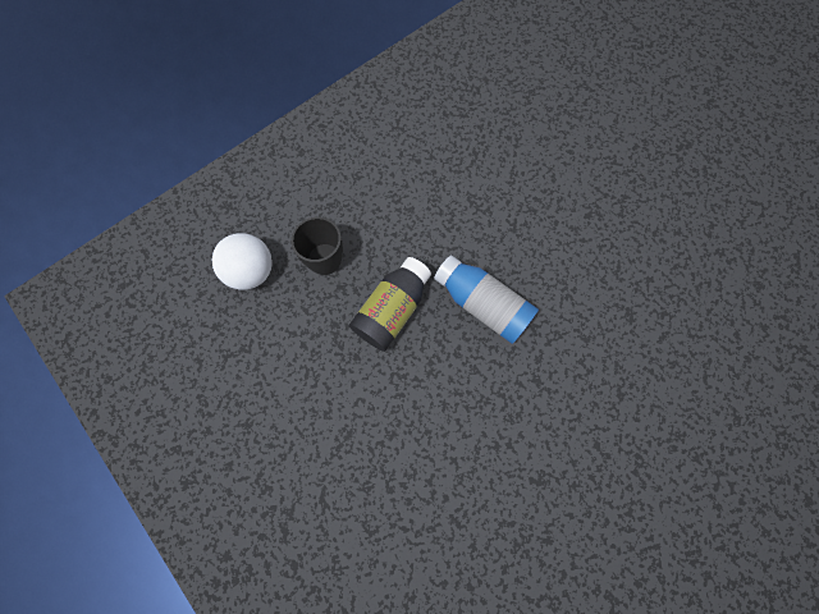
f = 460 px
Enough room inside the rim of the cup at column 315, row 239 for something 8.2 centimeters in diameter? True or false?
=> False
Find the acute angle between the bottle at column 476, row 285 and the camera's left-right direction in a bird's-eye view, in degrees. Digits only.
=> 39
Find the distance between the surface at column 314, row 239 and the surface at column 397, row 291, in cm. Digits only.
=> 11.5
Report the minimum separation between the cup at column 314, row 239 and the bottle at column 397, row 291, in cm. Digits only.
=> 4.8
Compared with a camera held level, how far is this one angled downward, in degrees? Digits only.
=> 72
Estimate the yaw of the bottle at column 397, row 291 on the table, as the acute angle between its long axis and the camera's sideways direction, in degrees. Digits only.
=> 56
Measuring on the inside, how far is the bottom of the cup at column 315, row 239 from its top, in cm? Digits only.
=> 4.6
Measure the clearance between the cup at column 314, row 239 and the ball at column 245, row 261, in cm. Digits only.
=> 2.7
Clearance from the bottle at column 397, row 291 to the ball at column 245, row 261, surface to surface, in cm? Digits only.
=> 9.9
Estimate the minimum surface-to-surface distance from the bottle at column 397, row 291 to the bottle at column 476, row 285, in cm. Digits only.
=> 0.4
